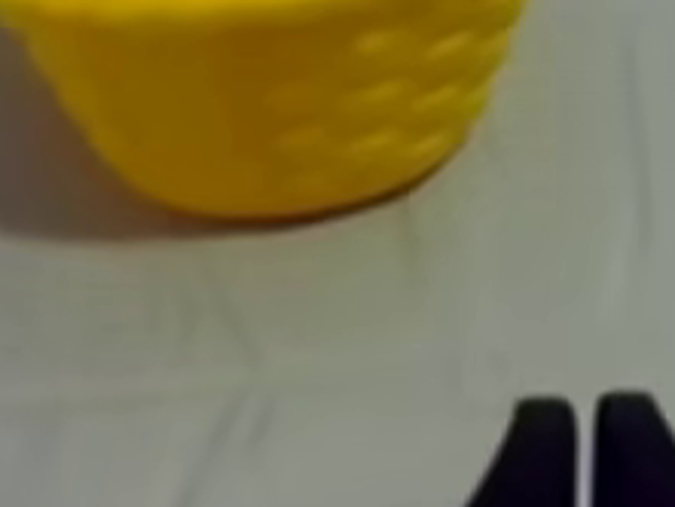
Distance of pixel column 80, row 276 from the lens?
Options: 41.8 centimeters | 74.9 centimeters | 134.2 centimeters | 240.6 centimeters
41.8 centimeters
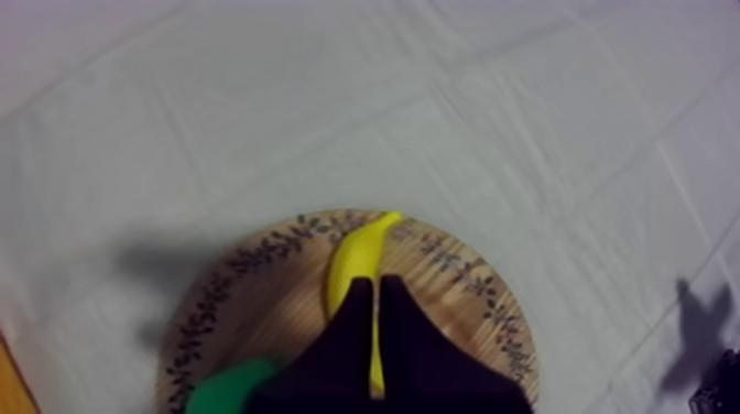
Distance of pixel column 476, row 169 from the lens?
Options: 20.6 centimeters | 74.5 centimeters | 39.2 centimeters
39.2 centimeters
